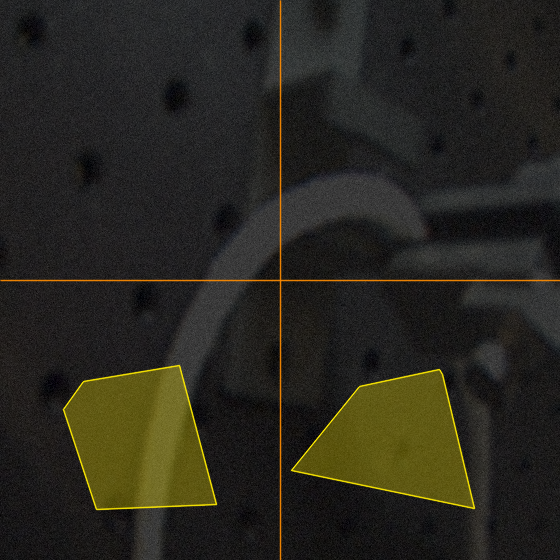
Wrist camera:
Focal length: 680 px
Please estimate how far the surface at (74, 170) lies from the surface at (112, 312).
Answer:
2.3 centimeters
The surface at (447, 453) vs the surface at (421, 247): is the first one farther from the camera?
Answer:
yes
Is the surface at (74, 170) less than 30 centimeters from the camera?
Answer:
yes
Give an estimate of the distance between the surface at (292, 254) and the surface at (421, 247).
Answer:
3.7 centimeters
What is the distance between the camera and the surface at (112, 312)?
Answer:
13.6 centimeters
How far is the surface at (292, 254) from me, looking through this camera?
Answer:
15.7 centimeters
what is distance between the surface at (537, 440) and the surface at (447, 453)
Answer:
5.5 centimeters
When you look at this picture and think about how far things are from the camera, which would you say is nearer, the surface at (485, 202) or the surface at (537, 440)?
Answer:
the surface at (485, 202)
